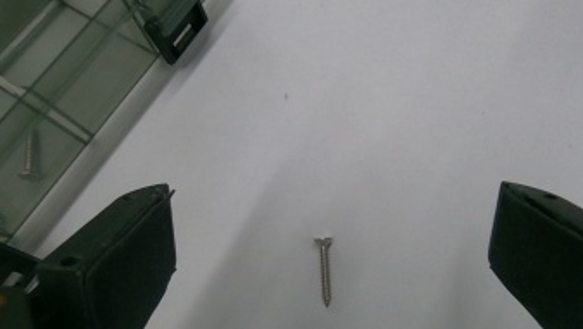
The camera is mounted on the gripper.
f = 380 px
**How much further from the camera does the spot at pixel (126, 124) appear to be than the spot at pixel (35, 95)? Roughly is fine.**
39 mm

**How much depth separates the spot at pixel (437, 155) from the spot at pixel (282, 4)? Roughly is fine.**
25 mm

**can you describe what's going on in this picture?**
a small silver screw lies on a plain white surface, between two dark gripper fingers at the sides. in the upper left there's a clear, divided plastic box with a dark latch-like piece on its edge. another screw can be seen in one of the box's compartments.

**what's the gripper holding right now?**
nothing, it's empty

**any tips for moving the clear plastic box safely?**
keep it level and move it slowly so nothing inside spills or slides around.

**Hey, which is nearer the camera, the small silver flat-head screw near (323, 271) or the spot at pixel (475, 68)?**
the small silver flat-head screw near (323, 271)

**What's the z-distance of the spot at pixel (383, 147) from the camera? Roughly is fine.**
153 mm

